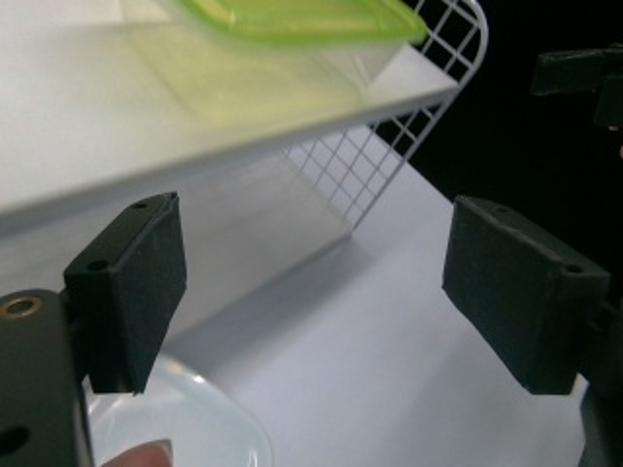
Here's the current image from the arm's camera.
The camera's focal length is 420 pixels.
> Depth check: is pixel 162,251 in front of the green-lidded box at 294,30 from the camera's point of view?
Yes.
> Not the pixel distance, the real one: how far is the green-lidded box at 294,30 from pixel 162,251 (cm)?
12.9cm
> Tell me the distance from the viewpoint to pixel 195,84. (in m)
It's 0.186m away.
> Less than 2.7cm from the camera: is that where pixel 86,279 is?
No.
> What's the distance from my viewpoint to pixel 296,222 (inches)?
17.4in from the camera.
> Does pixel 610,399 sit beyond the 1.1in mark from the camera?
Yes.
